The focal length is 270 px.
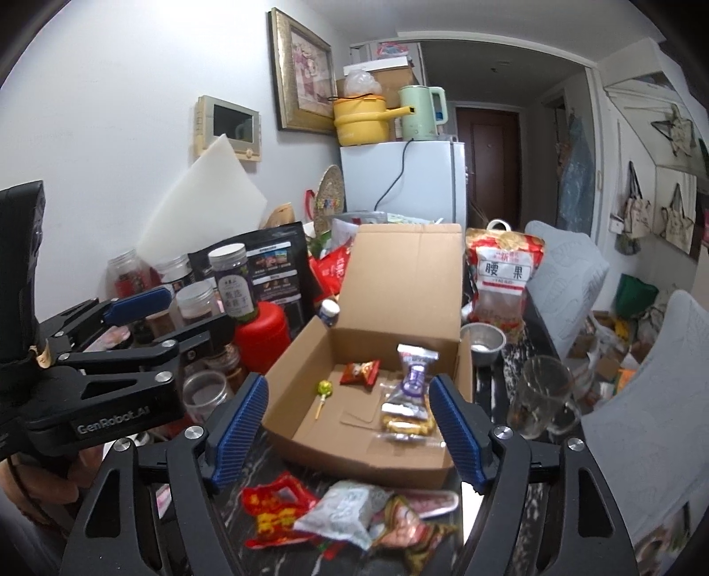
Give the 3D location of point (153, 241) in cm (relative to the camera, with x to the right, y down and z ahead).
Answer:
(-35.5, -11.2, 39.7)

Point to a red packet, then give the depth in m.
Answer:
(275, 510), 0.253 m

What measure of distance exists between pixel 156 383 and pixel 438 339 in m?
0.422

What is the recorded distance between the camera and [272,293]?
506 mm

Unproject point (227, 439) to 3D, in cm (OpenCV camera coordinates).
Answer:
(-4.3, 4.8, 8.1)

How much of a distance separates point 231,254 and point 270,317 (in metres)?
0.123

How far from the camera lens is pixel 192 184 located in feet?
1.517

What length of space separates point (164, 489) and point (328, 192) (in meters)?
0.809

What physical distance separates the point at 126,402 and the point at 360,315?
436 mm

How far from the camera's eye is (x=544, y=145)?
2155 mm

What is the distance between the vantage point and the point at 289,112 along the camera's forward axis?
69.8 centimetres

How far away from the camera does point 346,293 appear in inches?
20.62

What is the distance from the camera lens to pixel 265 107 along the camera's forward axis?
2.131 feet

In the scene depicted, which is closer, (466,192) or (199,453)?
(199,453)

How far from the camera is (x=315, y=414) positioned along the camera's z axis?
1.401 ft

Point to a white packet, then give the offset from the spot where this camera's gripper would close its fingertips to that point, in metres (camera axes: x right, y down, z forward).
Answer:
[341,510], offset (-0.008, 0.181, 0.097)

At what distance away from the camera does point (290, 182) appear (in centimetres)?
85.1

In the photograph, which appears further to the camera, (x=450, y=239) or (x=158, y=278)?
(x=450, y=239)

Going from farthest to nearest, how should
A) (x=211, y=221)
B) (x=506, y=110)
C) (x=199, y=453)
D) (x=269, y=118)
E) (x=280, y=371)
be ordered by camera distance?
(x=506, y=110)
(x=269, y=118)
(x=211, y=221)
(x=280, y=371)
(x=199, y=453)
